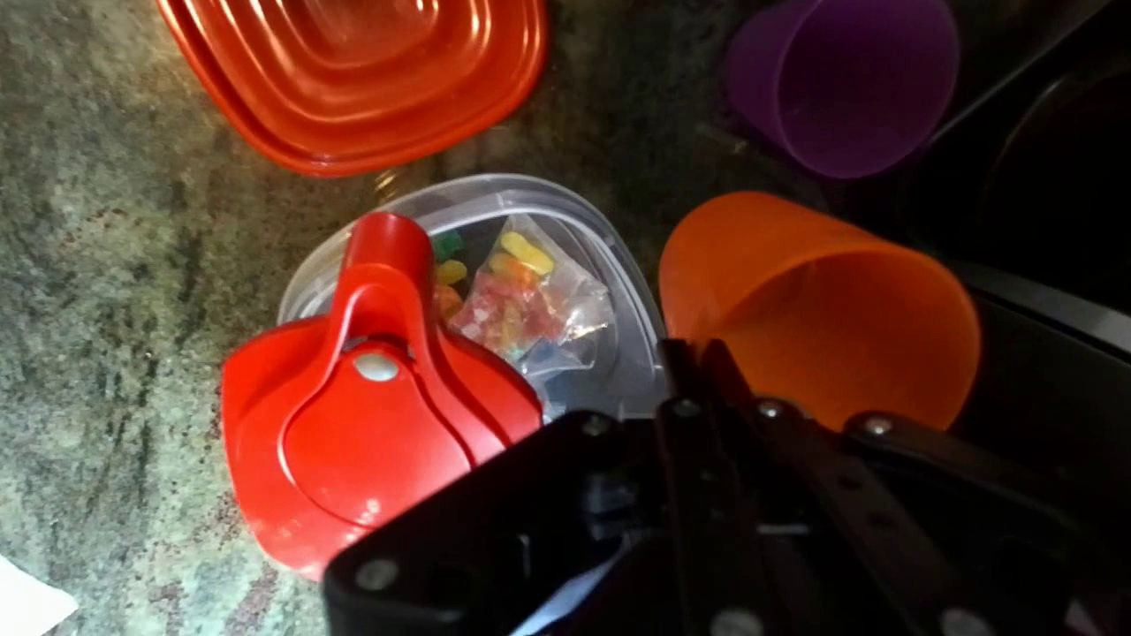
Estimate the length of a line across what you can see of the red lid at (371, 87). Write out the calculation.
True size ≈ 14.2 cm
Endpoints: (206, 87), (532, 87)
Size in the image = 532 - 206 = 326 px
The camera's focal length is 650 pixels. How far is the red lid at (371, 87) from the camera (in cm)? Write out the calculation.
Distance = focal length × true size / size in the image = 650 × 14.2 / 326 = 28.3 cm
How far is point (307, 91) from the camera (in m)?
0.296
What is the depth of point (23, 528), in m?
0.379
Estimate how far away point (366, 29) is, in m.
0.291
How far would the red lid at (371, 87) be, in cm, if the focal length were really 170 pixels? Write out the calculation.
Distance = focal length × true size / size in the image = 170 × 14.2 / 326 = 7.4 cm
